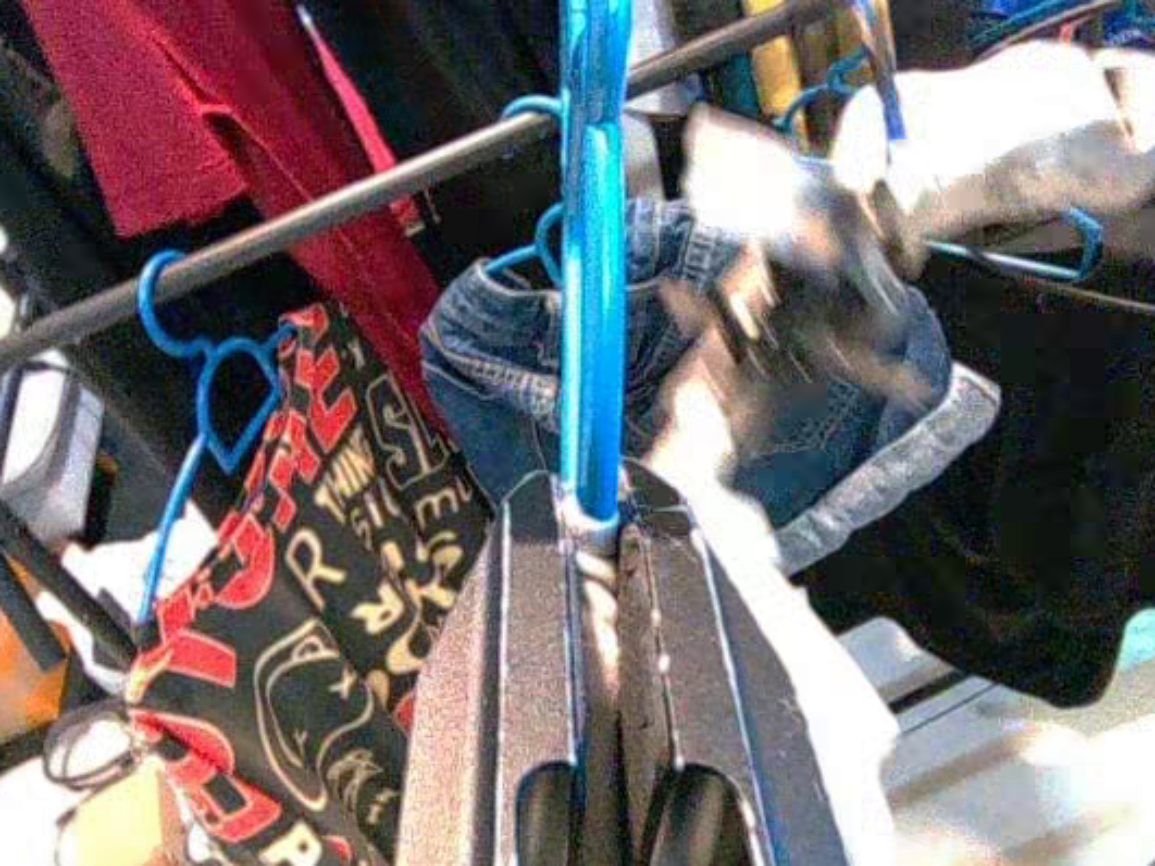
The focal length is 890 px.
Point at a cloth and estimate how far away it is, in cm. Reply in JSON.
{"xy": [275, 675], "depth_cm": 45.8}
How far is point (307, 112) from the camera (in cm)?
54.8
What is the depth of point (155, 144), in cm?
48.9
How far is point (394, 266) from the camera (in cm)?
60.3
